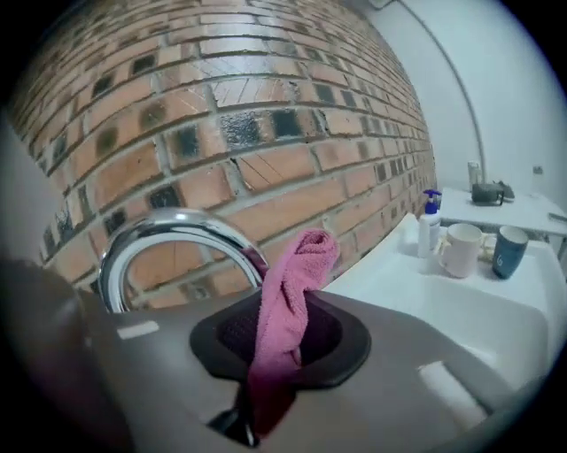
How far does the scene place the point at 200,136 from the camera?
128mm

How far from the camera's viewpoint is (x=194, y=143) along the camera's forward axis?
0.13m

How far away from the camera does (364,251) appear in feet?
0.92

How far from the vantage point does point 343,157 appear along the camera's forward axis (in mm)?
218

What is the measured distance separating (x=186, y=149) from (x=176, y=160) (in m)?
0.02

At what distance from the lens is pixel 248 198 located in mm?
163

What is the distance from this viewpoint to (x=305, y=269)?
88 millimetres

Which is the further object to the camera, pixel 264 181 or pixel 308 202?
pixel 308 202

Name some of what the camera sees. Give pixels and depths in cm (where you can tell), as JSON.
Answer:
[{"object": "white desk", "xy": [532, 212]}, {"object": "dark blue cup", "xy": [508, 251]}, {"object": "white mug", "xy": [461, 249]}, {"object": "pink terry cloth", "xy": [292, 283], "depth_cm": 8.2}, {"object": "curved chrome faucet spout", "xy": [159, 233], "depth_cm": 6.3}]

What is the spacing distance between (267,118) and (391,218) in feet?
1.27

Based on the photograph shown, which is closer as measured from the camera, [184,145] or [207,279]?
[184,145]

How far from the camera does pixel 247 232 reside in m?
0.17

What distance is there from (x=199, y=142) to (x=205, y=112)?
0.136 ft

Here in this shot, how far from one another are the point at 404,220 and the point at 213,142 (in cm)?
52.9

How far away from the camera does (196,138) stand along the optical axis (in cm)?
12.7

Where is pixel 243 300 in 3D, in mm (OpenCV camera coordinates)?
(-26, 49, 76)

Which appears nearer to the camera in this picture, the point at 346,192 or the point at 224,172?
the point at 224,172

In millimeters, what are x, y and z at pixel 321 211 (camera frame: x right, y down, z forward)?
(61, -19, 212)
